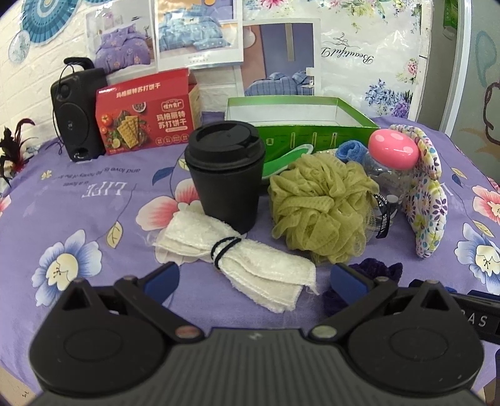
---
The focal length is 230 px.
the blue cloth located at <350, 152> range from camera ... 11.5in
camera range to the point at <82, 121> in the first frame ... 15.6in
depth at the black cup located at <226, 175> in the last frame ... 8.4in
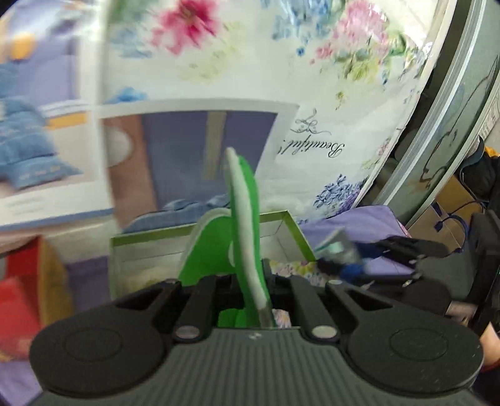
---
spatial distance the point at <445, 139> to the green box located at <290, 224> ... 28.9in
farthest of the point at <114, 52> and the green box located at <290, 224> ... the green box located at <290, 224>
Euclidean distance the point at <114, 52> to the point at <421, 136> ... 25.6in
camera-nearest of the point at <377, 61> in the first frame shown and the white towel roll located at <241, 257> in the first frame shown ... the white towel roll located at <241, 257> in the first frame shown
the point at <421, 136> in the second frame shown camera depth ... 18.8in
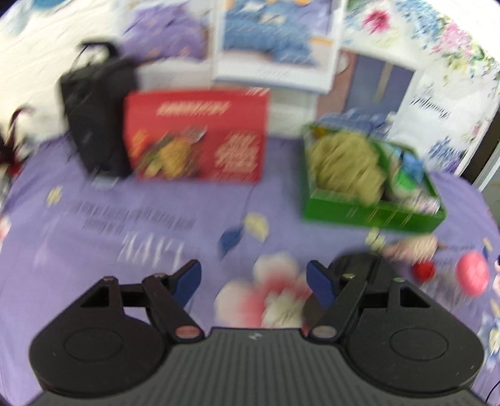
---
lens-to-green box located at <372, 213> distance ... 13.4in
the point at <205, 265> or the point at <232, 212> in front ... the point at <205, 265>
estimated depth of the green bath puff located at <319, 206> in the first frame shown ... 8.2in
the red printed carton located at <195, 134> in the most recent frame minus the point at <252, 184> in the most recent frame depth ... -3.1in
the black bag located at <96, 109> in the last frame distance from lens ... 10.9in
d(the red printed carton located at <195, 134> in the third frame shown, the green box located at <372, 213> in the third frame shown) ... 12.0in
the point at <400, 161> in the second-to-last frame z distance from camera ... 21.9in
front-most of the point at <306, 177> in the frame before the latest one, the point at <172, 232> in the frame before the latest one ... the point at <172, 232> in the frame before the latest one
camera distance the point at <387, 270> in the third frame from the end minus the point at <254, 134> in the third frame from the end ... -1.9in
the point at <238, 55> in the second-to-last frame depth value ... 7.0in
